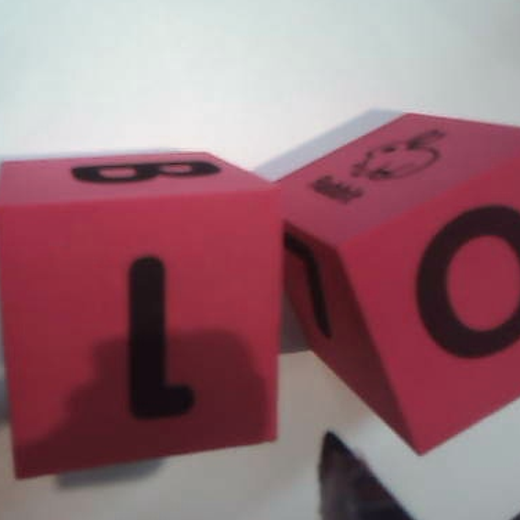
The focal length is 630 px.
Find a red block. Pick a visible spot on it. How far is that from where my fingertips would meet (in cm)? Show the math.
Where the fingertips would meet: pixel (109, 455), depth ≈ 9.5 cm
Red block: pixel (138, 263), depth ≈ 11.3 cm
Ahead = object depth − fingertip depth = 11.3 − 9.5 = 1.8 cm
Right of the fingertips ≈ 0.3 cm
Down from the fingertips ≈ -2.7 cm
Total distance = √(ahead² + right² + down²) = √(1.8² + 0.3² + (-2.7)²) = 3.3 cm
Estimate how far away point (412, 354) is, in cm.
12.3
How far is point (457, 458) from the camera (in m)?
0.21
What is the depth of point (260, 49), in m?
0.17
